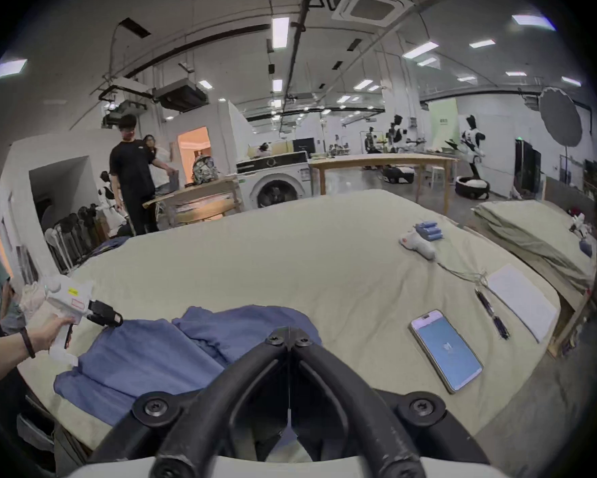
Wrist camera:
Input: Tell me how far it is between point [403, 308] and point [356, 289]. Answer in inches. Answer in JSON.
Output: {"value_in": 4.3}
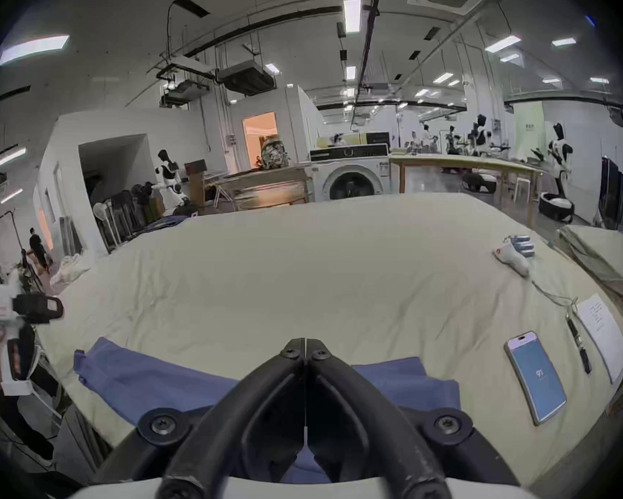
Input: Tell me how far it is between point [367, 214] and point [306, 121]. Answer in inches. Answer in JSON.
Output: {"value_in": 258.4}
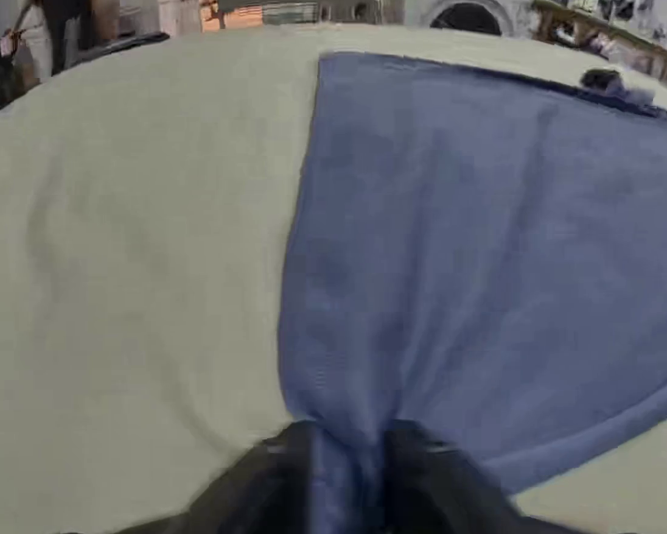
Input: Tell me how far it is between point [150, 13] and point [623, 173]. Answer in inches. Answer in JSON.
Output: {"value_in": 254.3}
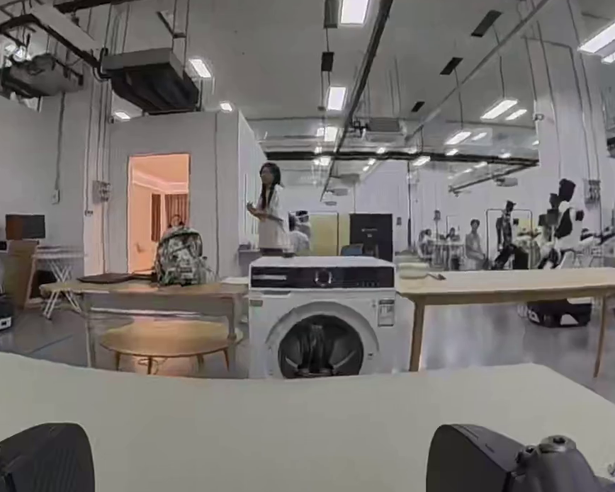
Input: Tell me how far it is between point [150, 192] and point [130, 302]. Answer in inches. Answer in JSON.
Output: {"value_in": 222.4}
